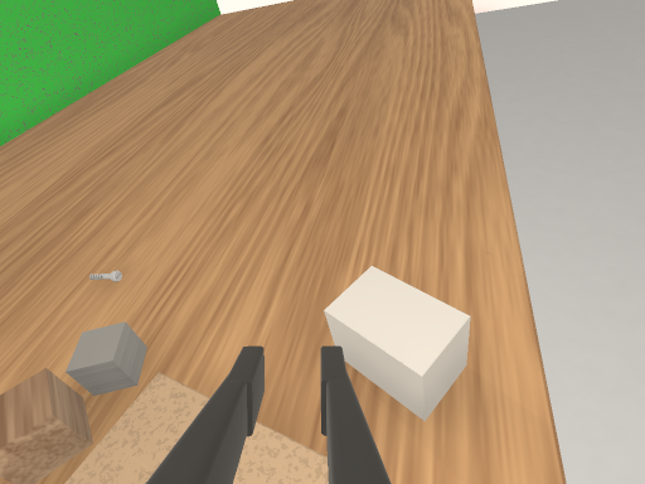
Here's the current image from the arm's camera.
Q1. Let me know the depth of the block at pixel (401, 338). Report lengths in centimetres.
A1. 18.2cm.

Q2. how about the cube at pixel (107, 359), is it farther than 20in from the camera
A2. No.

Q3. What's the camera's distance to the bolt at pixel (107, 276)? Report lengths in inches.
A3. 13.0in.

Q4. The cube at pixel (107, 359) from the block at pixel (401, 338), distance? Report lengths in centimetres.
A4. 17.4cm.

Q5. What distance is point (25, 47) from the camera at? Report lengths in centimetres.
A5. 74.0cm.

